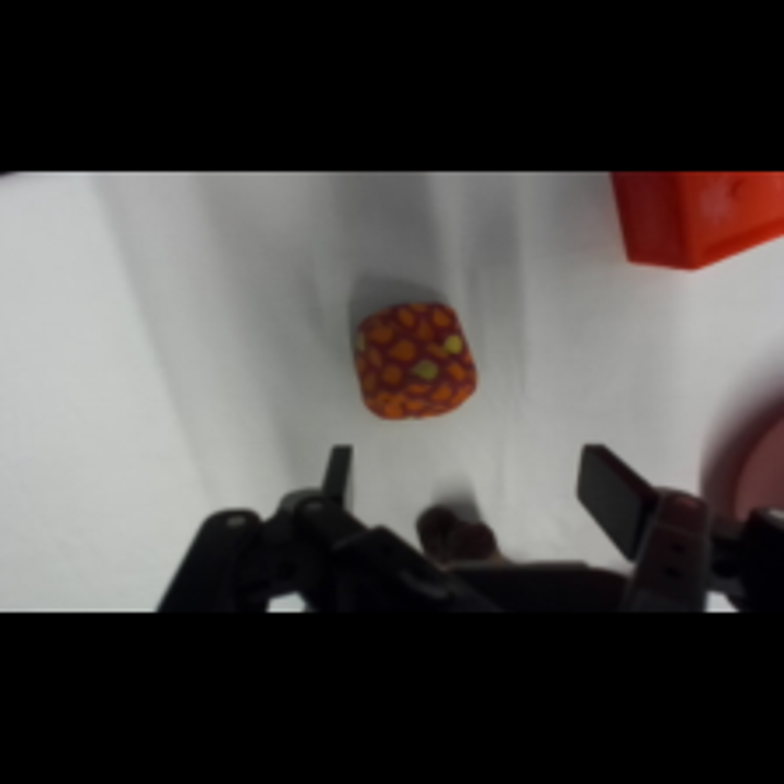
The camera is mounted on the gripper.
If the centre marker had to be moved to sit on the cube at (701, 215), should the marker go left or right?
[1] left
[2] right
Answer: 2
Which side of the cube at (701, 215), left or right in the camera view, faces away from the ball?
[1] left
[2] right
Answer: 2
